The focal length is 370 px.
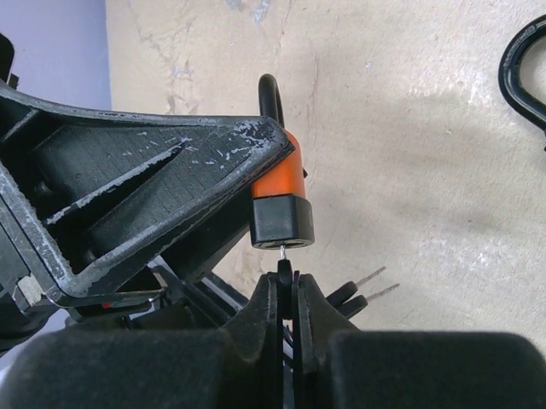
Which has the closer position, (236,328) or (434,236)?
(236,328)

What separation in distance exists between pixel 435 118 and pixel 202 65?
0.763 ft

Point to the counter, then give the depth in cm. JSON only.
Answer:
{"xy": [438, 213], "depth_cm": 19.7}

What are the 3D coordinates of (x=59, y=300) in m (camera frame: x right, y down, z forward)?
(-0.061, 0.027, 0.108)

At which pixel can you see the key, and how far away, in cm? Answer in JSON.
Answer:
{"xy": [286, 266], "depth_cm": 13.5}

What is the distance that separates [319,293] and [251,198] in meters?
0.042

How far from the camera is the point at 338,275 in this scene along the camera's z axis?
261 mm

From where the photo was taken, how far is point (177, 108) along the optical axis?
1.299 feet

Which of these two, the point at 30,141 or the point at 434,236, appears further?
the point at 434,236

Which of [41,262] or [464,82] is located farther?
[464,82]

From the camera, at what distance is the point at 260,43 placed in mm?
285

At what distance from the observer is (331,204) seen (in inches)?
10.04

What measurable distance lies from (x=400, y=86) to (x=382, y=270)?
11.2 centimetres

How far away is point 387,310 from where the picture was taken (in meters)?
0.233

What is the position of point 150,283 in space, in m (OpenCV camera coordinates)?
(-0.050, 0.033, 0.156)

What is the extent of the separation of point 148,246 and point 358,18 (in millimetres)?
182

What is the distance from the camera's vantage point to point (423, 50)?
191mm

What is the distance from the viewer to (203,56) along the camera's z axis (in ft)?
1.133

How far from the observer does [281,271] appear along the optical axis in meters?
0.132
